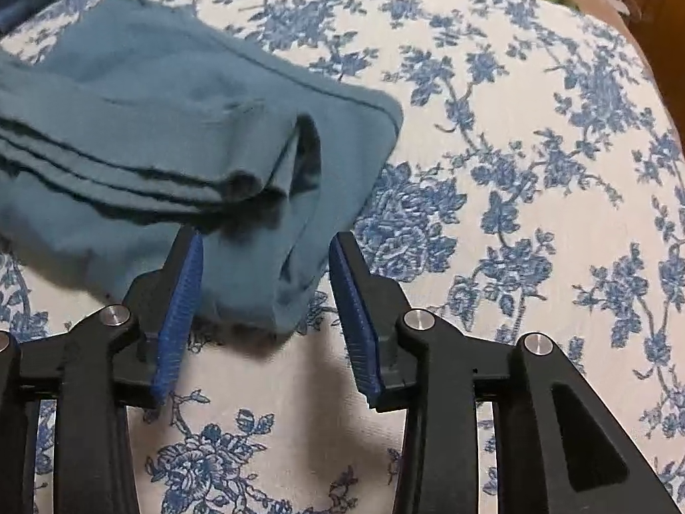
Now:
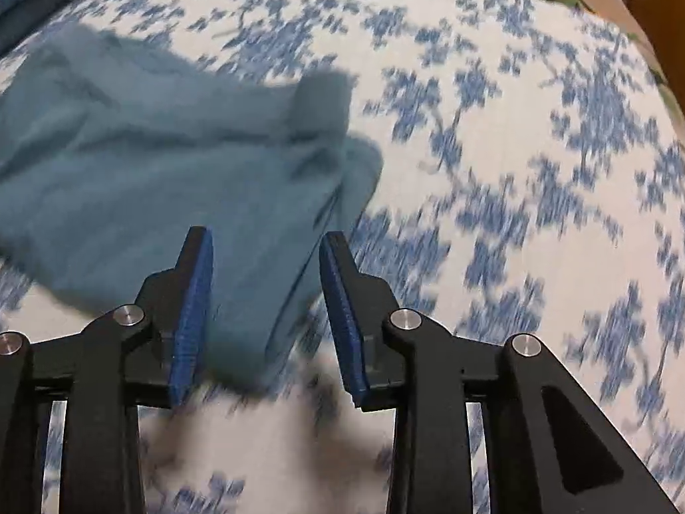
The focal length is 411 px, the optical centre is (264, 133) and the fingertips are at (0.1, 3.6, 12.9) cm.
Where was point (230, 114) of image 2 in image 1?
[257, 77]
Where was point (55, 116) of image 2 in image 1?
[78, 77]
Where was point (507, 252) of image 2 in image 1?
[518, 205]
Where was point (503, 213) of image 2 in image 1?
[513, 172]
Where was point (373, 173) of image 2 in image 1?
[394, 128]
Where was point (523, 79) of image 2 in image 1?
[528, 64]
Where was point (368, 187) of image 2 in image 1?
[390, 140]
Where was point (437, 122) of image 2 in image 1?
[451, 92]
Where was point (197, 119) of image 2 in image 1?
[224, 81]
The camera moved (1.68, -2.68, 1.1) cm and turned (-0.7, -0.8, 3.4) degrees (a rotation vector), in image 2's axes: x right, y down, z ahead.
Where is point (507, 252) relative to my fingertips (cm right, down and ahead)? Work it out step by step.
In image 1: (518, 205)
Lens distortion: too large to triangulate
Depth ≈ 14.6 cm
Right of the camera ≈ 10.2 cm
Down from the camera ≈ 5.0 cm
Offset = (right, down, depth) − fingertips = (10.2, 5.0, 14.6) − (0.1, 3.6, 12.9) = (10.1, 1.4, 1.7) cm
Is that point where the fingertips would close? no
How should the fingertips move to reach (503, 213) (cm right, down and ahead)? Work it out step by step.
In image 1: (513, 172)
Lens distortion: too large to triangulate
Depth ≈ 16.0 cm
Right of the camera ≈ 10.8 cm
Down from the camera ≈ 3.6 cm
Offset = (right, down, depth) − fingertips = (10.8, 3.6, 16.0) − (0.1, 3.6, 12.9) = (10.7, 0.0, 3.1) cm
Is that point where the fingertips would close? no
